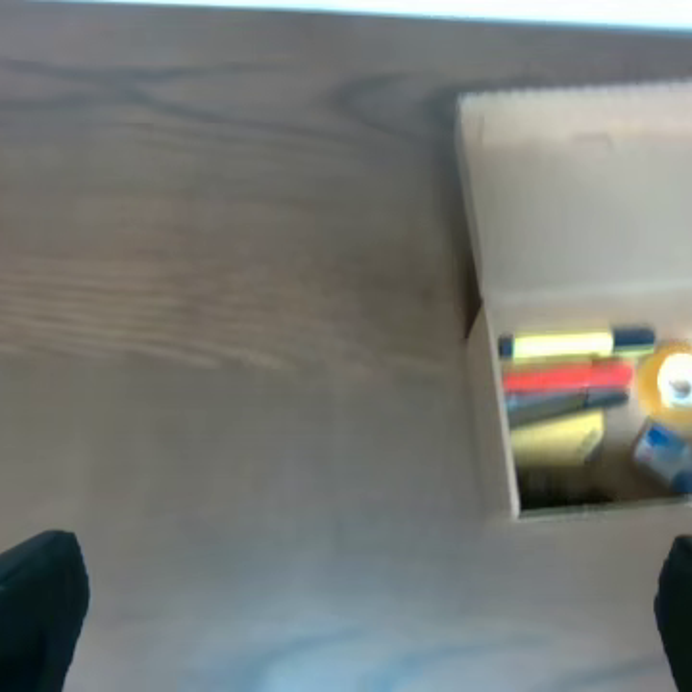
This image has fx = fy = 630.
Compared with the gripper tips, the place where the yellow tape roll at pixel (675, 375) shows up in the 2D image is higher.
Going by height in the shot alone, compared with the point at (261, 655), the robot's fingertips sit higher.
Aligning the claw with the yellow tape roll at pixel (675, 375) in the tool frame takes 9 inches to the right and 6 inches down.
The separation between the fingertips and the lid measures 16 inches.
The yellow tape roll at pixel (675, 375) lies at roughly 18 inches from the camera.
